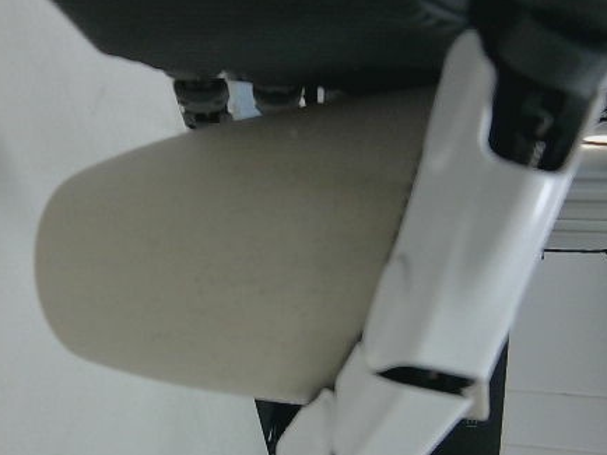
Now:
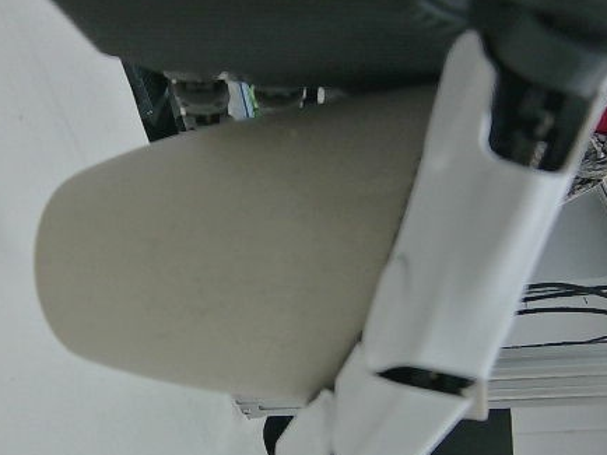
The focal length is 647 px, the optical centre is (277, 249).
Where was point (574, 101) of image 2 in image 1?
on the gripper
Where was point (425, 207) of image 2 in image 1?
moved
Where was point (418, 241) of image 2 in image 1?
moved
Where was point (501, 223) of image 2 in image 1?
moved
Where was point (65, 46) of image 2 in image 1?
out of view
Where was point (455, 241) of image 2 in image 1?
moved
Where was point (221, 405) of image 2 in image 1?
hidden
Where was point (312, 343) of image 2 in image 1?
moved
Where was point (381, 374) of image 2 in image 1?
on the gripper
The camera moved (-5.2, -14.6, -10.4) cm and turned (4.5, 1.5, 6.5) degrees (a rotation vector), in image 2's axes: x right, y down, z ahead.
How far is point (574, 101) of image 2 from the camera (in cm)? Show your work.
Same point in image 1: it moves with the camera, so can't triangulate
Estimated depth ~ 7.0 cm
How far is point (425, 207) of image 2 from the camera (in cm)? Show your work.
Same point in image 1: it moved, so can't triangulate
Estimated depth ~ 8.3 cm
